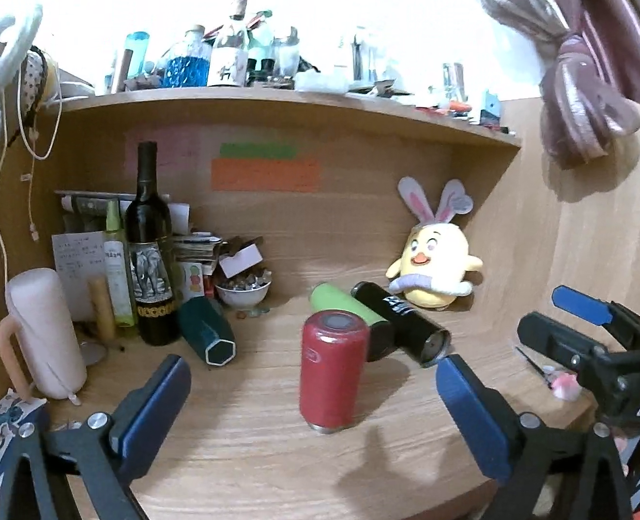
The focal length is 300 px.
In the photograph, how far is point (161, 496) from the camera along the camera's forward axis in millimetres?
170

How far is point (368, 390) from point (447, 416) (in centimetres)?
10.9

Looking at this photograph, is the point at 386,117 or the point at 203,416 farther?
the point at 386,117

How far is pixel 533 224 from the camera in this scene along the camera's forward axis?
42.2cm

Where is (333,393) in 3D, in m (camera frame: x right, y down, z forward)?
(0.013, 0.120, 0.251)

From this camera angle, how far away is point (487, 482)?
0.650ft

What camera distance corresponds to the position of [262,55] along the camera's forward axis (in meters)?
0.408

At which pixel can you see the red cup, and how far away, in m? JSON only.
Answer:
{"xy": [332, 372], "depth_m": 0.244}

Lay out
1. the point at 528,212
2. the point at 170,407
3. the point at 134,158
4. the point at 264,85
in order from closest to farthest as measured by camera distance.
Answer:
the point at 170,407, the point at 264,85, the point at 528,212, the point at 134,158

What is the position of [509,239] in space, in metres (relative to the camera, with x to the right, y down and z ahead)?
(0.358, -0.042, 0.482)

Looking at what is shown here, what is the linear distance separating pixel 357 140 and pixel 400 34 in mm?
314

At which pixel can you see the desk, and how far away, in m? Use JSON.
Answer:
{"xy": [266, 468], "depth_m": 0.226}

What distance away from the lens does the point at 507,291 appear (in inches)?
19.14

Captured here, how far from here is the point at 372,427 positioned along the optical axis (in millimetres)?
290

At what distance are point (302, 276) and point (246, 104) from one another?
38.4cm

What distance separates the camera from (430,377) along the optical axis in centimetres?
37.8

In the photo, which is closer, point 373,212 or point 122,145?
point 122,145

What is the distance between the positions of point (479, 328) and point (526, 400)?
219 millimetres

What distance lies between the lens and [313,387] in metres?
0.253
